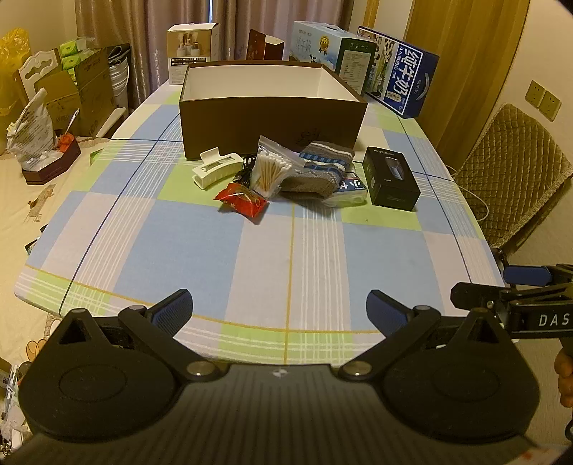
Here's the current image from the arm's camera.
Prompt: The point at (436,316) vs the tissue pack seen at (351,191): is the first one farther from the camera?
Response: No.

Prompt: The point at (182,163) vs the red snack packet seen at (242,203): is the first one farther from the camera?
Response: Yes.

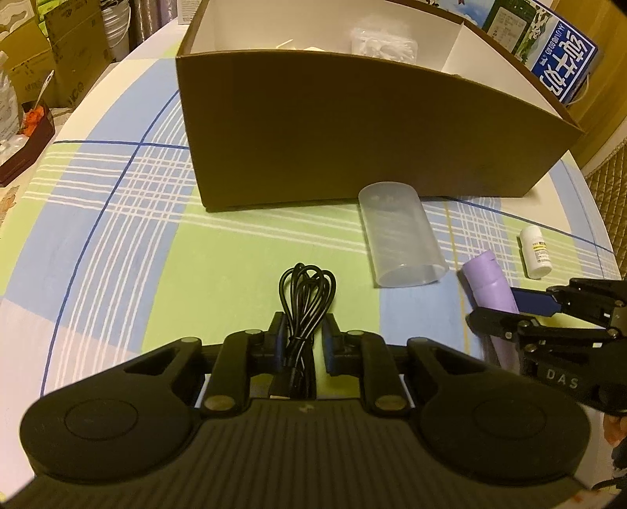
Prompt: The point at (132,37) vs the point at (214,114): is the first one farther from the camera?
Response: Yes.

Prompt: The point at (289,174) vs the point at (135,152): is the first one farther from the camera?
Response: No.

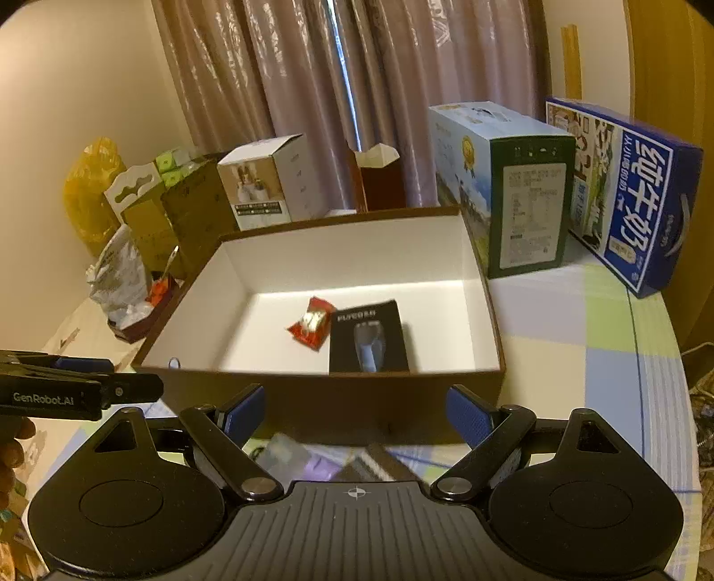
Prompt: The red snack packet seen at (313,324) vs the bottle seen at (286,452): is the first one farther from the camera?
Response: Yes.

Prompt: The black product box seen at (369,338) vs the point at (381,539): is the first one farther from the camera?
Response: Yes.

